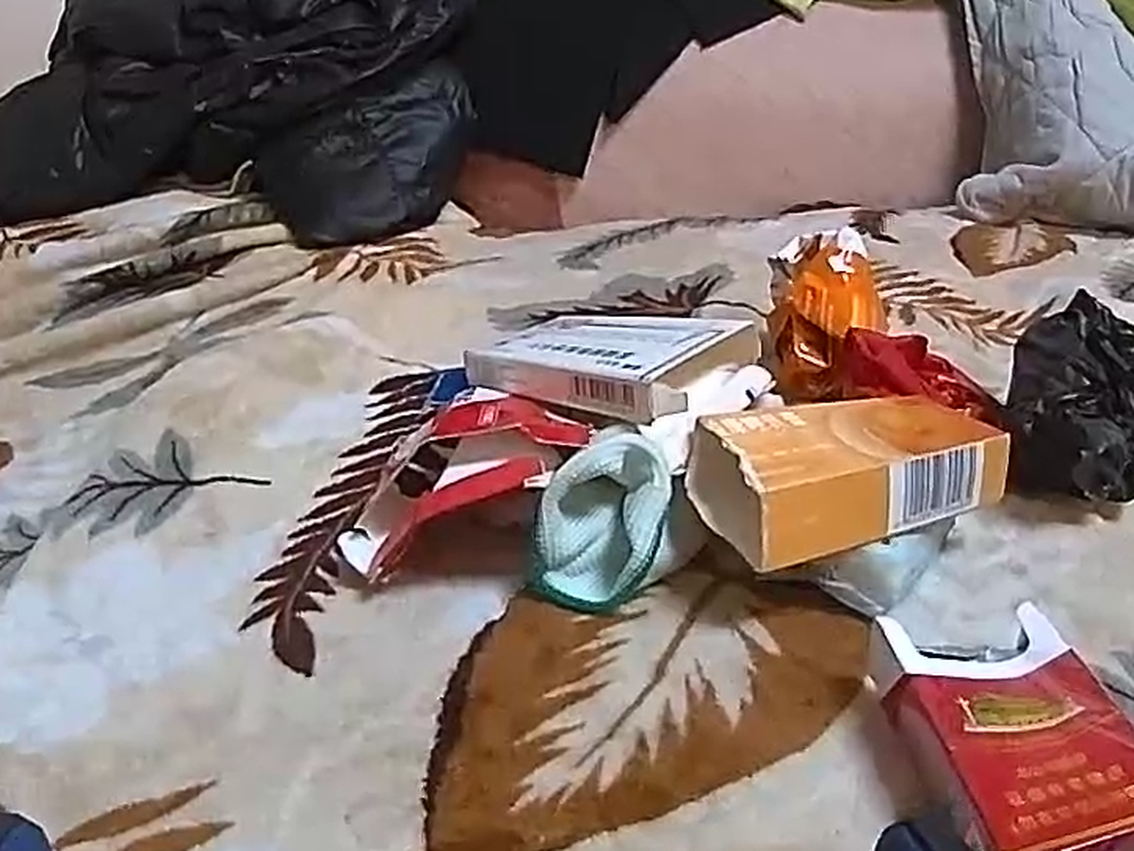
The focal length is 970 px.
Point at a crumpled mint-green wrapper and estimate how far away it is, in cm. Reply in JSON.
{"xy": [605, 525], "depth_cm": 29.9}
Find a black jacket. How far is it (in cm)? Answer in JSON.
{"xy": [249, 46], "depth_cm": 68.0}
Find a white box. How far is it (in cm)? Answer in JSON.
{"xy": [605, 361], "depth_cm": 31.0}
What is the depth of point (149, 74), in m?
0.695
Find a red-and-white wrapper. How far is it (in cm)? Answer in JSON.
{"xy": [453, 470], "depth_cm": 30.1}
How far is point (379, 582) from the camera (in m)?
0.312
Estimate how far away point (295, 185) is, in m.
0.679
